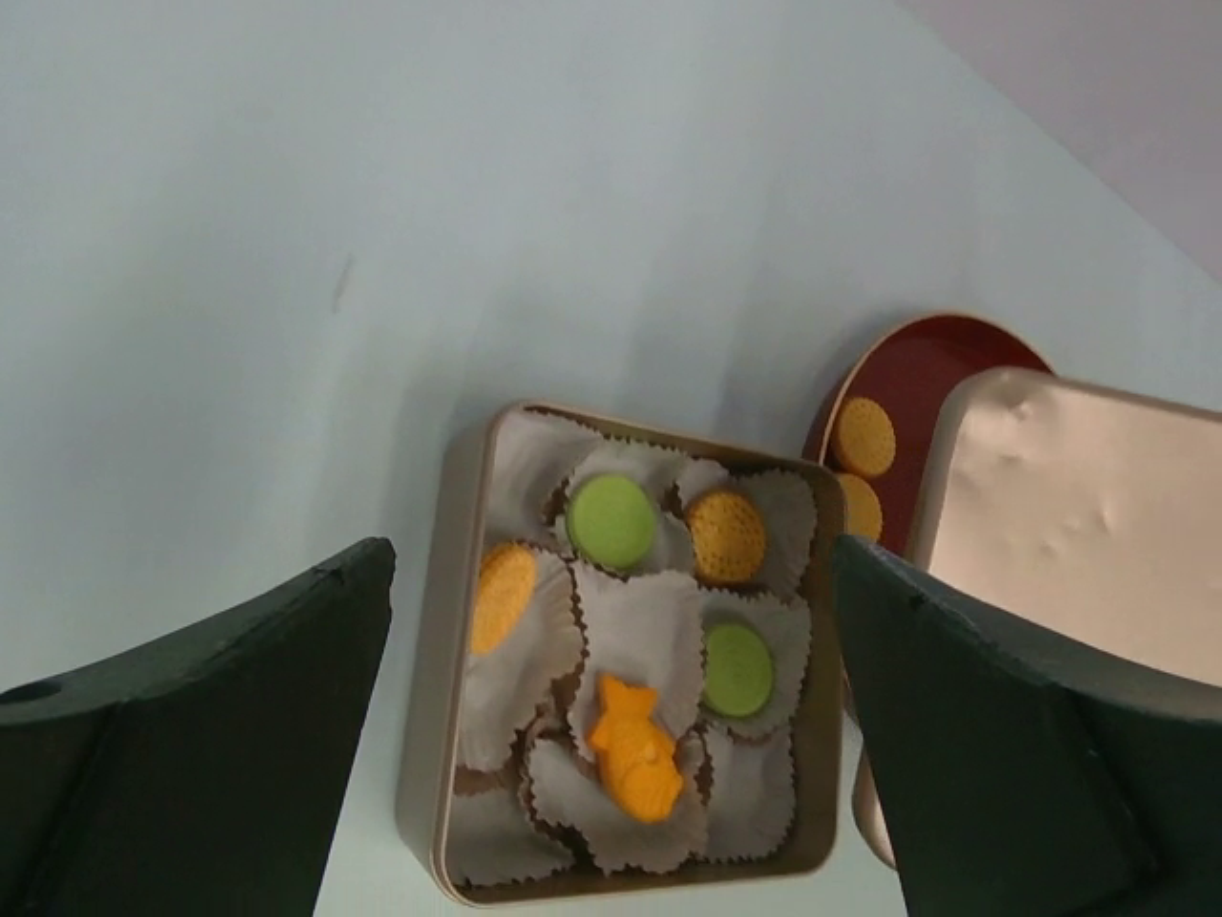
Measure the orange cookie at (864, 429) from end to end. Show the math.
Real size ≈ 4.7 cm
Edges: (864, 398), (864, 476)
Apparent size = 476 - 398 = 78 px
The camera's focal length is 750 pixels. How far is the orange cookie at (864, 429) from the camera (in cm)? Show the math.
Depth = focal length * real size / apparent size = 750 * 4.7 / 78 = 45.2 cm
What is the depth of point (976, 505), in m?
0.26
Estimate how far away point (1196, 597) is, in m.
0.26
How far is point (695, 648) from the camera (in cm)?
33.6
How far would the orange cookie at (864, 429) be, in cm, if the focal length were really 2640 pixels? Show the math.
Depth = focal length * real size / apparent size = 2640 * 4.7 / 78 = 159.1 cm
